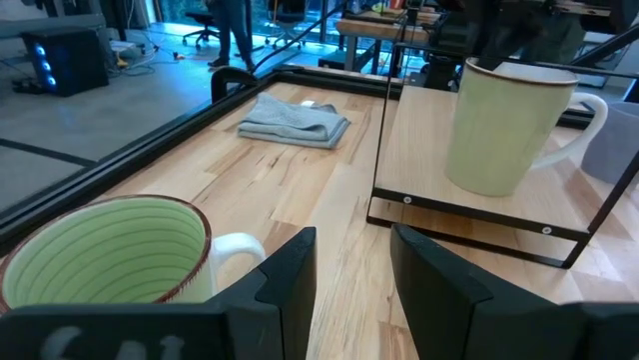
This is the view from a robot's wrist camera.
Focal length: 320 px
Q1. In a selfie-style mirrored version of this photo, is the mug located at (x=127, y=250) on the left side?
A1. no

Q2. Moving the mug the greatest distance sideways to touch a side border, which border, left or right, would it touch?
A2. right

